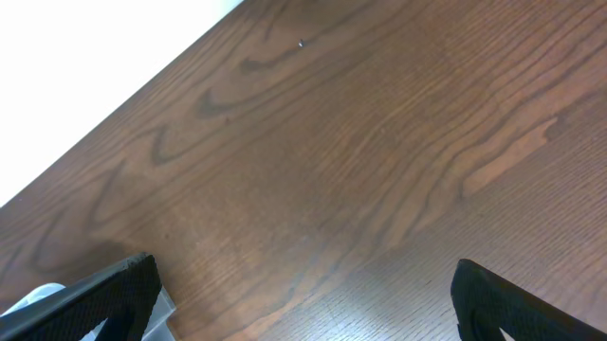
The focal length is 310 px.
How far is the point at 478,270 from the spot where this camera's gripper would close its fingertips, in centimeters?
5.0

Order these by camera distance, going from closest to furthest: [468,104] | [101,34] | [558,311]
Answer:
[558,311], [468,104], [101,34]

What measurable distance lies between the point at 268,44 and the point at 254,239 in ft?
0.79

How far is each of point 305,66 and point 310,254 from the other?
0.23m

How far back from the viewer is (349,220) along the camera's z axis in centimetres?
35.6

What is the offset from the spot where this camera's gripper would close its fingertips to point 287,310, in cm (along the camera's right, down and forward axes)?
(-1.5, 13.3, 27.1)

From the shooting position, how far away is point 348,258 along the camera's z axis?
1.162 ft

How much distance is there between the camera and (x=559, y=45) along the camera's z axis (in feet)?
1.05

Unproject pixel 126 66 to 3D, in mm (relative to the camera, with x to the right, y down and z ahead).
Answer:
(-228, -134, 400)

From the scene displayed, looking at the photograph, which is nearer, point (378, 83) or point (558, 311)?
point (558, 311)

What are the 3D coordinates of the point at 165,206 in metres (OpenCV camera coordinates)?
(-0.177, 0.050, 0.403)

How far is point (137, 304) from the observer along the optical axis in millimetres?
87

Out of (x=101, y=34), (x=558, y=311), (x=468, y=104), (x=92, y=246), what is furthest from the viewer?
(x=92, y=246)

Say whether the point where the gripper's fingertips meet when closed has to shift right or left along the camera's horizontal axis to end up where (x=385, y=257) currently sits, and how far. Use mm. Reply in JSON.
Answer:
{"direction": "right", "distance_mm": 96}

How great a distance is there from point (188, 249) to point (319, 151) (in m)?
0.21

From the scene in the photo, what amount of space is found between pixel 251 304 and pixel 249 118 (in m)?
0.23

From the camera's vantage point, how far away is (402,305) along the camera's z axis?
1.118 feet

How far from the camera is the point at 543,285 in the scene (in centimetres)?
31.5

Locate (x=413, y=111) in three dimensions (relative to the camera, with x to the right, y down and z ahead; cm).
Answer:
(12.8, -6.6, 34.7)

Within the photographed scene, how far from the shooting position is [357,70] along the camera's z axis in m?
0.36

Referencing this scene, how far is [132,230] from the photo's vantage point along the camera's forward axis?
41.1cm

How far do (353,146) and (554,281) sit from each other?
9.83 inches

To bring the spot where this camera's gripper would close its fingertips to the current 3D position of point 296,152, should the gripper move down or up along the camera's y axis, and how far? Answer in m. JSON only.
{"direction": "up", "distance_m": 0.054}

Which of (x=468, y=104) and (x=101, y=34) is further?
(x=101, y=34)

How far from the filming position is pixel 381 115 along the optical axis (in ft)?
1.16

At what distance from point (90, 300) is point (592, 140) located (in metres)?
0.43

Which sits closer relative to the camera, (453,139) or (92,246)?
(453,139)
